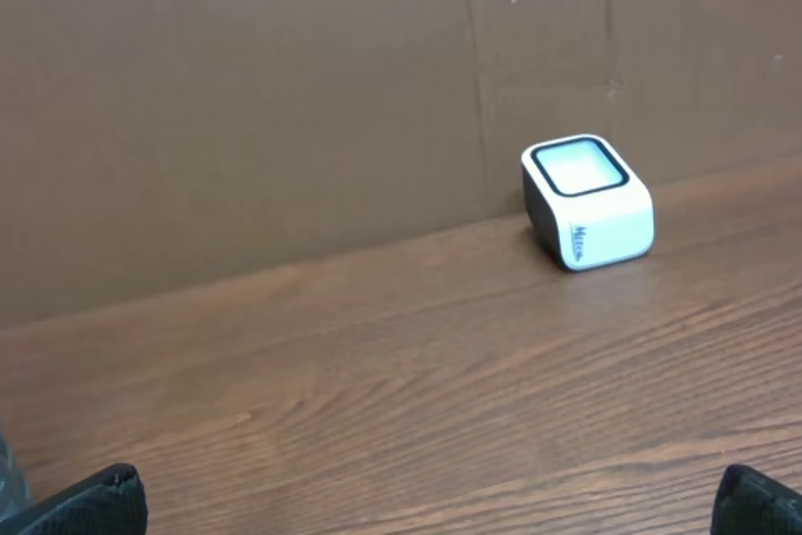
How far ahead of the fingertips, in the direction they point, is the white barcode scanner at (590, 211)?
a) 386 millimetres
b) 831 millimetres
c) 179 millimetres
a
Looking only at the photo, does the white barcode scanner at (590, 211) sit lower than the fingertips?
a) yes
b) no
b
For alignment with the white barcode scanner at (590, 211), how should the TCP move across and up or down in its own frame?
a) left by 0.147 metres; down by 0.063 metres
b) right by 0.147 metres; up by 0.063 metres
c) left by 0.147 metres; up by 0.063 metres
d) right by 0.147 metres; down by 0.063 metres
d
